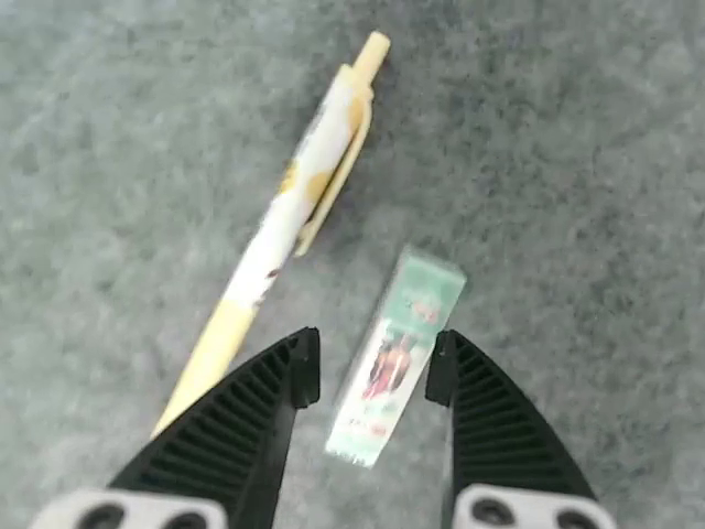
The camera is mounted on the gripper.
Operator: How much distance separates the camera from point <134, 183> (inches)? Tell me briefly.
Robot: It's 5.6 in away.
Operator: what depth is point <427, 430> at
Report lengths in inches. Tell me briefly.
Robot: About 6.1 in from the camera.
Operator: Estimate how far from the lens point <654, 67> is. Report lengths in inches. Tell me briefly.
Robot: Roughly 5.1 in from the viewpoint.
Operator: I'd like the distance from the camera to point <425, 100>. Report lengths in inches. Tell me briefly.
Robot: The depth is 5.3 in.
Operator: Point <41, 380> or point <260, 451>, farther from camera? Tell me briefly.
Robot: point <41, 380>
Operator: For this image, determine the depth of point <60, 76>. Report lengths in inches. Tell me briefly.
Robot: Maybe 5.4 in.
